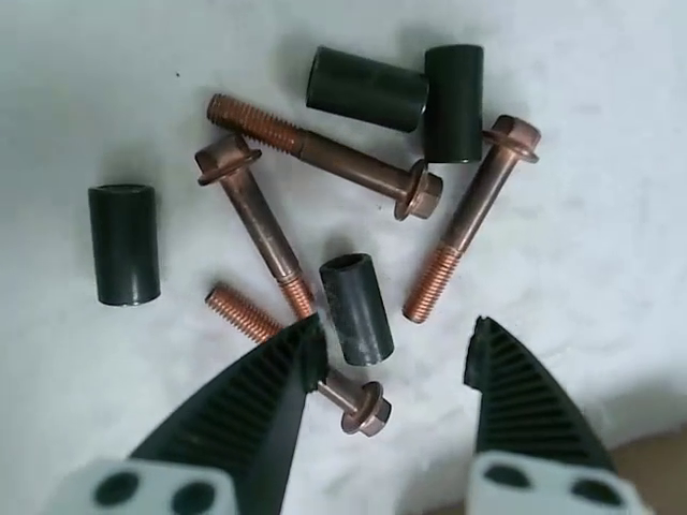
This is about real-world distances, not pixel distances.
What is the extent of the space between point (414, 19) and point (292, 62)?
41 mm

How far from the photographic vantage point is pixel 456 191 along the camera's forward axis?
166 mm

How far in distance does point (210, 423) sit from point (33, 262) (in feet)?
0.32

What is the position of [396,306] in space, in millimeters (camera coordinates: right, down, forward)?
(15, 17, 172)

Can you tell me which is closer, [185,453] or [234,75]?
[185,453]

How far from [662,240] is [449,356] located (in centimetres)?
9.2

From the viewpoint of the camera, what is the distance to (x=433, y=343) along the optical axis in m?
0.18

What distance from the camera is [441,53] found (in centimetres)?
14.2

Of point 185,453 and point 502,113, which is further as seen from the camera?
point 502,113

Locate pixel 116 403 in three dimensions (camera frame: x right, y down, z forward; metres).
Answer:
(-0.080, 0.049, 0.164)

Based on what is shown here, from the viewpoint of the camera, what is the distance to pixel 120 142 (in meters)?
0.15

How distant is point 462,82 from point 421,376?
0.10m

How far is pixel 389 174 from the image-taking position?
151 mm

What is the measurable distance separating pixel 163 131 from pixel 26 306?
0.229 feet

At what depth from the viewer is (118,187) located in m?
0.14

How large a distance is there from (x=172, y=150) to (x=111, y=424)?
9.5 cm

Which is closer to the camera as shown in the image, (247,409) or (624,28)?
(247,409)

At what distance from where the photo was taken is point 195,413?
93mm

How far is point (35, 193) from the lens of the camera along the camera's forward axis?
0.15 metres

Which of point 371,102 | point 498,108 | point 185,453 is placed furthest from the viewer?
point 498,108

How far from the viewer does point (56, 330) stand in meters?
0.15

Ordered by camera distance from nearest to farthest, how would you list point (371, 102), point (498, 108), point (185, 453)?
point (185, 453) → point (371, 102) → point (498, 108)

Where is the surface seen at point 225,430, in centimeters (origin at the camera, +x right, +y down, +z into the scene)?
(-2.3, 3.2, 8.9)
